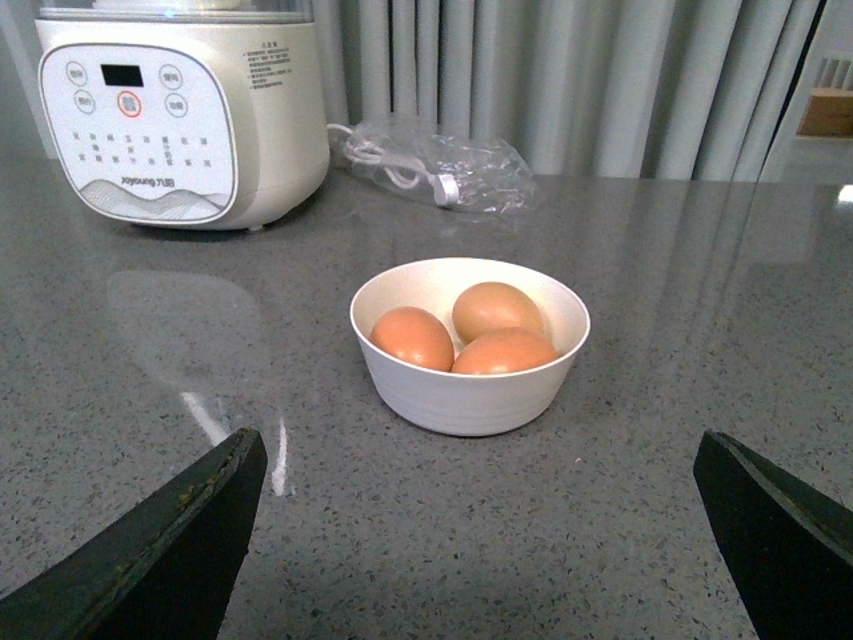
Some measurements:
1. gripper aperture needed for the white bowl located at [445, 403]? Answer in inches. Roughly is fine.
4
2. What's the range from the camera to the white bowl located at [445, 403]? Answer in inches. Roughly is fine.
9
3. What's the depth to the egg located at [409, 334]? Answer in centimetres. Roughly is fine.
26
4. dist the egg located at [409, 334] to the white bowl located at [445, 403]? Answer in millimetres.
43
